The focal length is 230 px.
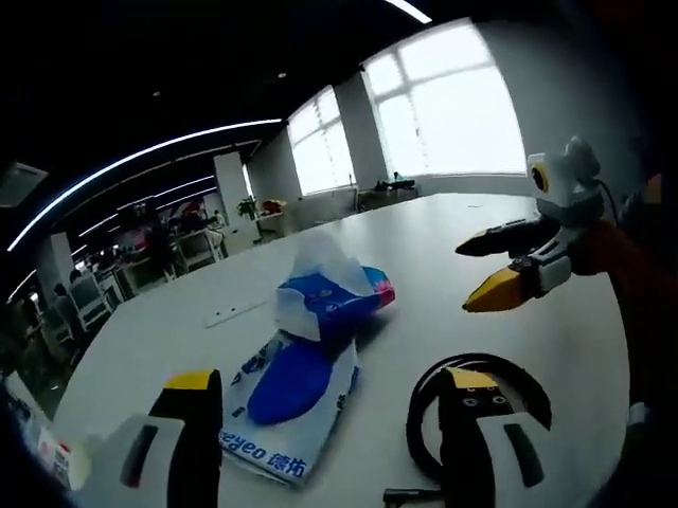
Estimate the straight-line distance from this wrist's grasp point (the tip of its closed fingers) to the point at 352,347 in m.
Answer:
0.108

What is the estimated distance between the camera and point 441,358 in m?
0.205

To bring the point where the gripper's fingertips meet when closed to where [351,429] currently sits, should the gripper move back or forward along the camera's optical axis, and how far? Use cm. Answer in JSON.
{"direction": "forward", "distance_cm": 2.8}

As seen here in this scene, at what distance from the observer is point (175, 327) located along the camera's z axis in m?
0.375

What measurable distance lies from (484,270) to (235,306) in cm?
49.8

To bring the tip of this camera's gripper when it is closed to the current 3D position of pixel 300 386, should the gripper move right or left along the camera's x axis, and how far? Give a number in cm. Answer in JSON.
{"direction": "left", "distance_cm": 3.2}

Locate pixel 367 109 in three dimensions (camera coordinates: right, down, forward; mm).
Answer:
(387, -2073, 2382)

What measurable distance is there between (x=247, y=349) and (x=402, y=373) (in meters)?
0.209

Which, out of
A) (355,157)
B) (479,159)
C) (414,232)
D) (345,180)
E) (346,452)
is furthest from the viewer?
(345,180)

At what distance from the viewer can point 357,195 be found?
103.82 inches

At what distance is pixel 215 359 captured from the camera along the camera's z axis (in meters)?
0.268

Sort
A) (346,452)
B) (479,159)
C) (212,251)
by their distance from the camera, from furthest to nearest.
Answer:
(212,251)
(479,159)
(346,452)

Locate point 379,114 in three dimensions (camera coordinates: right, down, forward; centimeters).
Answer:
(54.1, -195.8, 234.4)

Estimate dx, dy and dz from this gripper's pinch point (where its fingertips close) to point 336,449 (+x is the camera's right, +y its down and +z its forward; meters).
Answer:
(0.002, 0.094, 0.010)

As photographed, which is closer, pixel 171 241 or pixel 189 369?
pixel 189 369

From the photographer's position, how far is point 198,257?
244.0 centimetres

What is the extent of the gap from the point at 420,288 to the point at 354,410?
240 mm

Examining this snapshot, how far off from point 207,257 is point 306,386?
2.833 m

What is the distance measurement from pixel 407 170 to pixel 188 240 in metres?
2.874

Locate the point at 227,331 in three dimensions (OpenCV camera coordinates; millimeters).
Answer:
(-188, 109, 338)

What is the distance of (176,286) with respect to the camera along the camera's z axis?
67.7 centimetres

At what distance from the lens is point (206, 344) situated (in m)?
0.307

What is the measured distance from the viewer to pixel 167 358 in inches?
10.83

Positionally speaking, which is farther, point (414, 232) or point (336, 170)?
point (336, 170)

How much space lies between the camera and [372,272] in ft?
0.943

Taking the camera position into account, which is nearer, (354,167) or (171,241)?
(171,241)

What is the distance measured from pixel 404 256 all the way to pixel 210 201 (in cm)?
548.0
